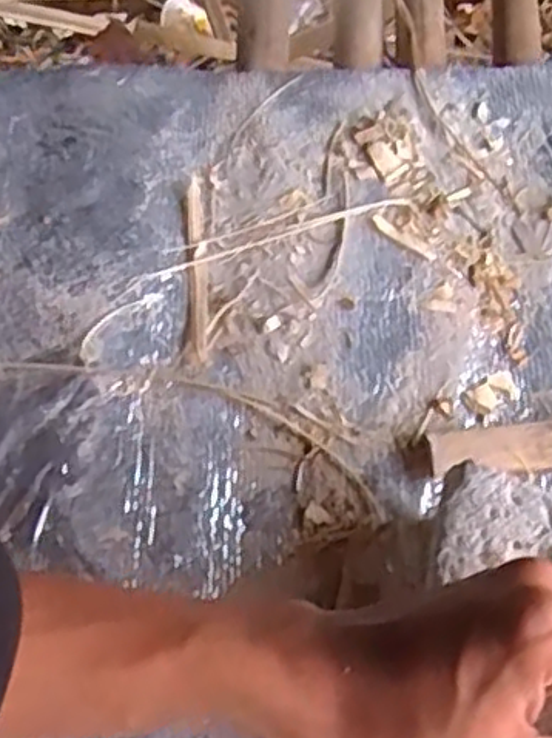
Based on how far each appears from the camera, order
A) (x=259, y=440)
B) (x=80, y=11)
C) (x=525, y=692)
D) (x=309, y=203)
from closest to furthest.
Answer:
(x=525, y=692) → (x=259, y=440) → (x=309, y=203) → (x=80, y=11)

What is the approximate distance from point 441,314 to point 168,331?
179 millimetres

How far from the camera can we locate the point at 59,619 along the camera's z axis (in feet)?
1.05

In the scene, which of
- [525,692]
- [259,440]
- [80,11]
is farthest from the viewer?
[80,11]

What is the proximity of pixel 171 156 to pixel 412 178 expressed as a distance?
17.5 centimetres

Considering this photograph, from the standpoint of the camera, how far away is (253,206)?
0.61m

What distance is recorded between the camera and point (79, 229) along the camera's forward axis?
1.994 feet

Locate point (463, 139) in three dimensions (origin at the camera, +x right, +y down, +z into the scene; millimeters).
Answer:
(138, -169, 633)

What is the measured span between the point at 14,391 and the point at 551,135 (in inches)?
16.24

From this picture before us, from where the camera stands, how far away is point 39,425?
0.55m

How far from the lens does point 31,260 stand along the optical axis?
59.9 cm

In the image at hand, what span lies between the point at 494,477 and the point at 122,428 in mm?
231

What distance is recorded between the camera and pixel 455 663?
29.5cm

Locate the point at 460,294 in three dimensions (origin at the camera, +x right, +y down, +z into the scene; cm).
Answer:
(12.3, -5.0, 58.0)

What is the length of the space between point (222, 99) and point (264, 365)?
0.22 meters

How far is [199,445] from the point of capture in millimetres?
542

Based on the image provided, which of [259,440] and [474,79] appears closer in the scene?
[259,440]

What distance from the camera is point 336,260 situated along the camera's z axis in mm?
593

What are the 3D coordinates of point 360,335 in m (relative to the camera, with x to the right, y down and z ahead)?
(0.055, -0.022, 0.571)

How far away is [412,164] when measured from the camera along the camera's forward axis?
620 mm

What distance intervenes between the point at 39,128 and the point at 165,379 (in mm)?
226

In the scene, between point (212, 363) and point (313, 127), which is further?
point (313, 127)
